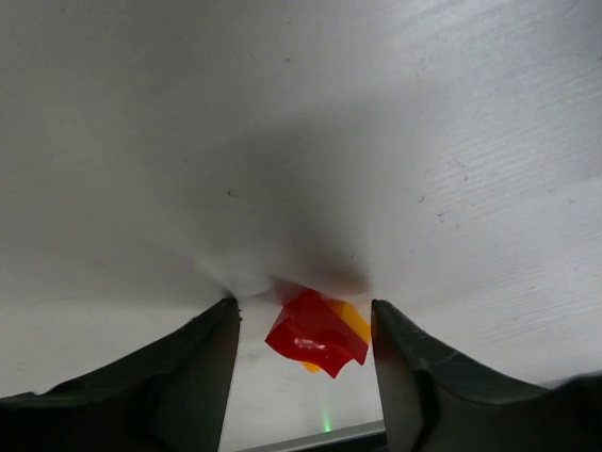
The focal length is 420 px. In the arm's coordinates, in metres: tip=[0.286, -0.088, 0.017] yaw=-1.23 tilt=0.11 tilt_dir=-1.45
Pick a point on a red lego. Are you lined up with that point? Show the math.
Red lego: at (315, 333)
Going straight down, the gripper lands at: (302, 307)
Offset right in the image ~ 0.003 m
Offset up in the image ~ 0.003 m
Image right, in the arm's axes = (cos(yaw), sin(yaw)) = (cos(-1.23), sin(-1.23)) = (0.334, -0.942)
Image up, in the arm's axes = (-sin(yaw), cos(yaw)) = (0.942, 0.334)
Move = offset right * image right + offset up * image up = 0.003 * (0.334, -0.942) + 0.003 * (0.942, 0.334) = (0.004, -0.002) m
New position = tip + move = (0.286, -0.088) + (0.004, -0.002) = (0.290, -0.090) m
Distance to move = sqrt(0.004**2 + (-0.002)**2) = 0.004 m
Lined up (within 0.02 m)? 0.004 < 0.02, so yes
